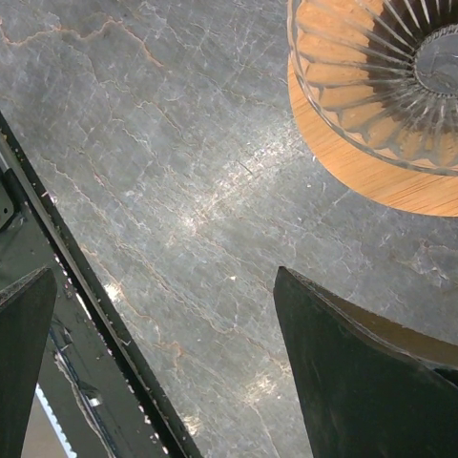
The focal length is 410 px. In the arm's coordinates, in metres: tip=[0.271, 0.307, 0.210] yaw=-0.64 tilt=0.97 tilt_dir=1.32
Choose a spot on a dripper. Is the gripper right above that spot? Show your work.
Dripper: at (434, 96)
Where the gripper would land: (288, 246)
Gap right in the picture ≈ 0.087 m
Gap up in the picture ≈ 0.066 m
Picture right, in the arm's axes = (cos(yaw), sin(yaw)) = (cos(-0.64), sin(-0.64)) = (0.802, -0.597)
Picture up, in the arm's axes = (-sin(yaw), cos(yaw)) = (0.597, 0.802)
Move = gap right × picture right + gap up × picture up = 0.087 × (0.802, -0.597) + 0.066 × (0.597, 0.802) = (0.109, 0.001) m
New position = tip + move = (0.271, 0.307) + (0.109, 0.001) = (0.380, 0.308) m
Distance to move = √(0.109² + 0.001²) = 0.109 m
Lined up (within 0.02 m)? 0.109 ≥ 0.02, so no
